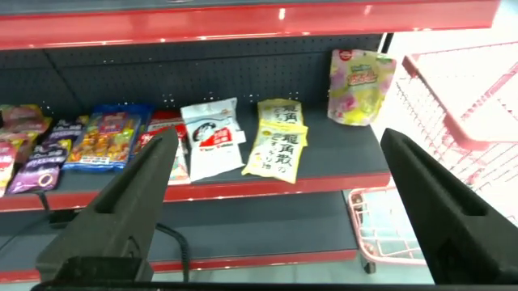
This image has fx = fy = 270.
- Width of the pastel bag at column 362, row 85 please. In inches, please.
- 6.1 in
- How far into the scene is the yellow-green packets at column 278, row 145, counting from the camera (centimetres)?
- 70.5 cm
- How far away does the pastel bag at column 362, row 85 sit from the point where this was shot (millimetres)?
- 723 mm
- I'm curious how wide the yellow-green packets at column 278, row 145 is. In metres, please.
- 0.124 m
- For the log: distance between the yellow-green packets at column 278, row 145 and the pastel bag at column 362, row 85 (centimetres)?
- 28.2 cm
